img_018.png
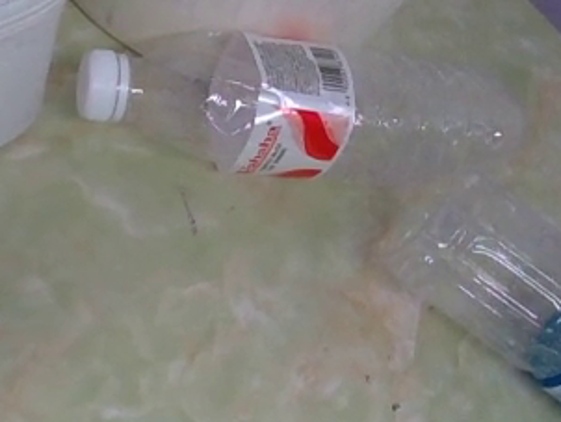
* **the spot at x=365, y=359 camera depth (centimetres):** 35.1
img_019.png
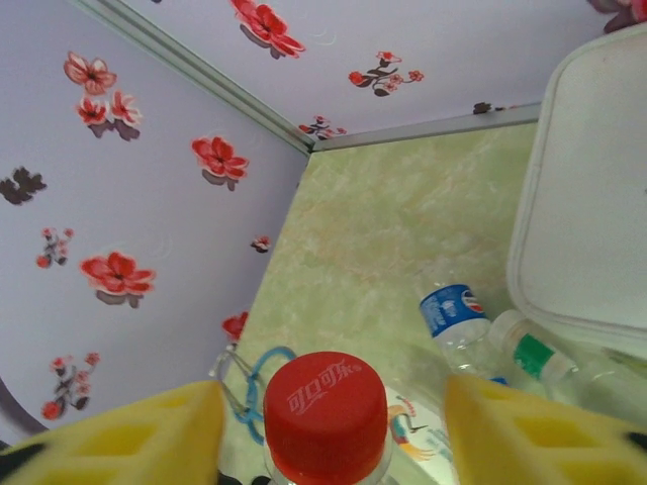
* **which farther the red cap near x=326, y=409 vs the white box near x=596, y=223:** white box
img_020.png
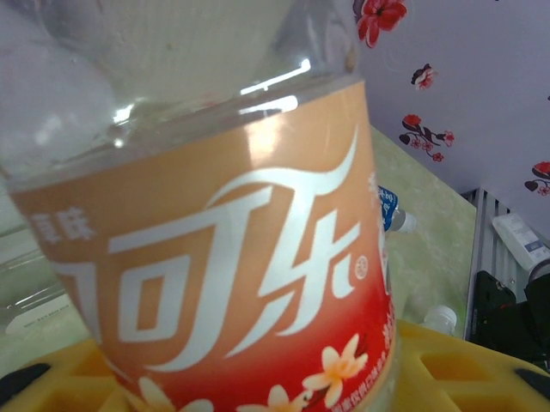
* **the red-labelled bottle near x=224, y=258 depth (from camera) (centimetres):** 5.1
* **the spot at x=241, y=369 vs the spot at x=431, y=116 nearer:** spot at x=241, y=369
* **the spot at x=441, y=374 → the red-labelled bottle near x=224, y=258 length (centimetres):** 5.7
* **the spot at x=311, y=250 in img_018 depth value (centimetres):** 37.3
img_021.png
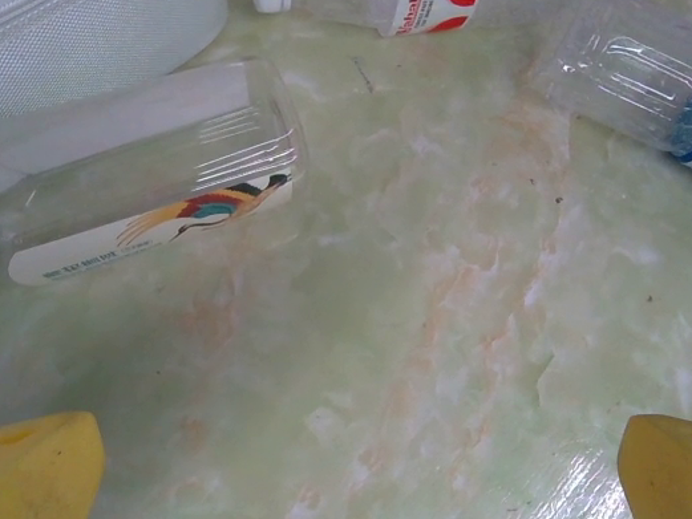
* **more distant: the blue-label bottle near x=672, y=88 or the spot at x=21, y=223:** blue-label bottle near x=672, y=88
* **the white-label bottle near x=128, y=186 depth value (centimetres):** 21.4
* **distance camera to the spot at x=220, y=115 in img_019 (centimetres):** 73.4
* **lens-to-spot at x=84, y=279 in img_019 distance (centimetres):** 62.8
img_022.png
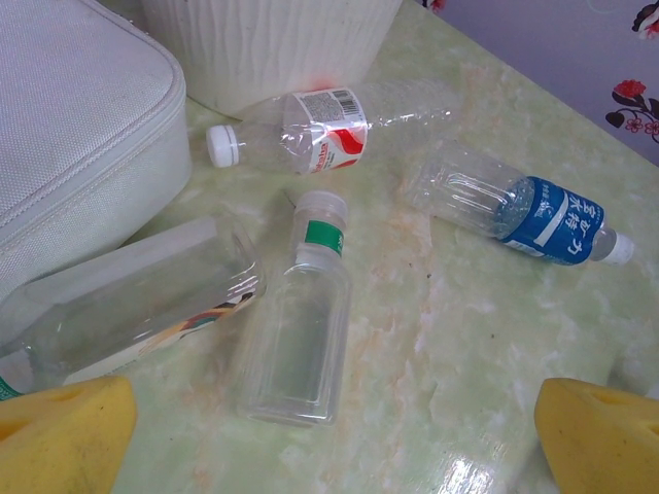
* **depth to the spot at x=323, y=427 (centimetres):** 27.3
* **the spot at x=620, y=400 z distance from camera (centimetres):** 7.7
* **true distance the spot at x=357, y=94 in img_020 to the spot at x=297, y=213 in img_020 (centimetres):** 2.6
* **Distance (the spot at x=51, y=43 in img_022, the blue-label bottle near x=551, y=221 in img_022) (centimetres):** 38.0
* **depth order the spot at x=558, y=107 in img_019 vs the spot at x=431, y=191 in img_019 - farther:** spot at x=431, y=191 in img_019
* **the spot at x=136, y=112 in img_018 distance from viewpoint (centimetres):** 33.0
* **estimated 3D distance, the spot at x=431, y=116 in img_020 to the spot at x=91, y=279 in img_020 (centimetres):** 69.4
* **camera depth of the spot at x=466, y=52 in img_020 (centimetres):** 55.2
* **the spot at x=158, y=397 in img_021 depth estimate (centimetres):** 23.0
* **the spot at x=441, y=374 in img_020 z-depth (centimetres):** 7.3
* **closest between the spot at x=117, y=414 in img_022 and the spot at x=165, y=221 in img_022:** spot at x=117, y=414 in img_022
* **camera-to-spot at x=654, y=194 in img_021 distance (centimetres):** 30.2
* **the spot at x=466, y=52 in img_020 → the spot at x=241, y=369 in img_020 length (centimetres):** 65.6
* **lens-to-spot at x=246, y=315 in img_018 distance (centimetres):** 33.6
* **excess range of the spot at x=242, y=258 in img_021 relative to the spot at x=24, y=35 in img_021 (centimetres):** 5.6
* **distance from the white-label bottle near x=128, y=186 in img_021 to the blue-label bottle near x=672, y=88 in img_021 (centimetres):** 27.9
